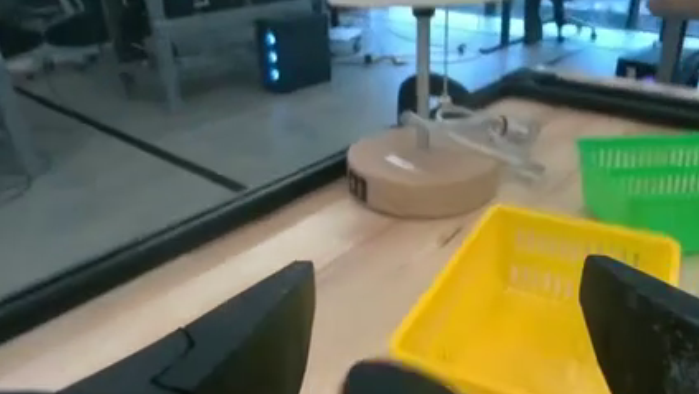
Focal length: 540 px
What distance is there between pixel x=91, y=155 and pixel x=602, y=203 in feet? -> Around 9.8 ft
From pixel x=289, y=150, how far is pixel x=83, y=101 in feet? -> Around 6.1 ft
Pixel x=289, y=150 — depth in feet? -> Around 9.2 ft
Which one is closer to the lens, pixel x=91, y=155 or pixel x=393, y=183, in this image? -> Pixel x=393, y=183
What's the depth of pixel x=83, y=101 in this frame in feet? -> Around 12.5 ft
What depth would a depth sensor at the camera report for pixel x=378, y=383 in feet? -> Around 0.5 ft
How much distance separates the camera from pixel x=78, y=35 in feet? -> Around 13.3 ft
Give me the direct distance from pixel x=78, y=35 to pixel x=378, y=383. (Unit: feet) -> Around 14.8 ft
